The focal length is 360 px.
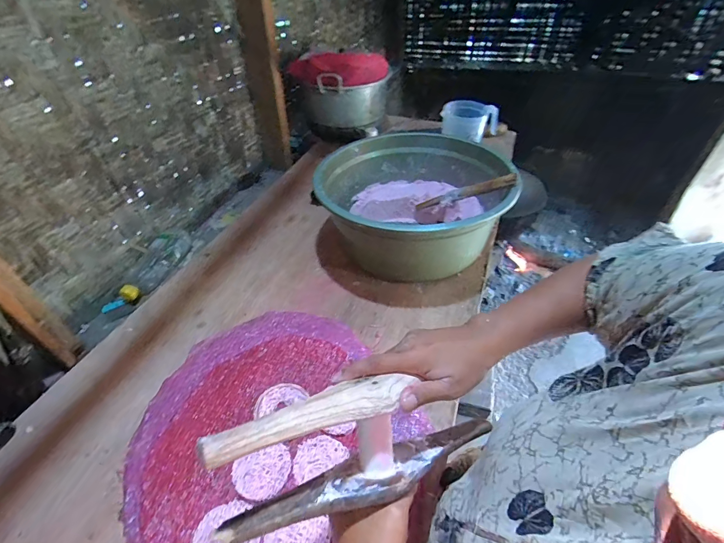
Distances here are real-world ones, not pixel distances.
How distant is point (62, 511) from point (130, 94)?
0.779 meters

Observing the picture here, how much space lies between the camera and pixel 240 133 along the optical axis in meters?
1.138

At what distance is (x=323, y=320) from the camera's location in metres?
0.670

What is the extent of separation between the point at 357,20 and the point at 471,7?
575 mm

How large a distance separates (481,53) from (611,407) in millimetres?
2116

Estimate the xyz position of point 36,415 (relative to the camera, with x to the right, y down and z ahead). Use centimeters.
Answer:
(-51.6, 22.9, 56.8)

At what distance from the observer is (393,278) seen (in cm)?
76.4

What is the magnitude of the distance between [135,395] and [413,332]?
0.516m

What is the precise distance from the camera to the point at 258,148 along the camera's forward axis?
121.1cm

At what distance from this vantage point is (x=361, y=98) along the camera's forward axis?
110.7 centimetres

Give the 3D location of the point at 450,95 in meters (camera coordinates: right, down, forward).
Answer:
(0.500, -0.996, 2.028)

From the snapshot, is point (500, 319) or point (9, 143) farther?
point (9, 143)

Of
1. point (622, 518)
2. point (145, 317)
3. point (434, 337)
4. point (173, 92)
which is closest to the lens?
point (622, 518)

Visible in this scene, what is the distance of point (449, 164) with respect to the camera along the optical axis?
35.47 inches

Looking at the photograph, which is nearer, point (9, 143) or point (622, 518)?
point (622, 518)

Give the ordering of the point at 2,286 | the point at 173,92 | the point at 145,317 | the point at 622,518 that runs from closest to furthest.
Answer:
the point at 622,518 < the point at 2,286 < the point at 145,317 < the point at 173,92

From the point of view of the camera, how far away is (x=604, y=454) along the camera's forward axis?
0.245 metres

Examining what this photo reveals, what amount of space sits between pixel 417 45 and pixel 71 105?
183.0cm

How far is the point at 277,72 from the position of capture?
3.490 ft

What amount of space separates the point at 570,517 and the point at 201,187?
1085 mm

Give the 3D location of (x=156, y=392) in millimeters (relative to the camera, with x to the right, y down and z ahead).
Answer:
(-352, 208, 611)

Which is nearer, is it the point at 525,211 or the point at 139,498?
the point at 139,498

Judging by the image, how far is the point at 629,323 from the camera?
0.296m
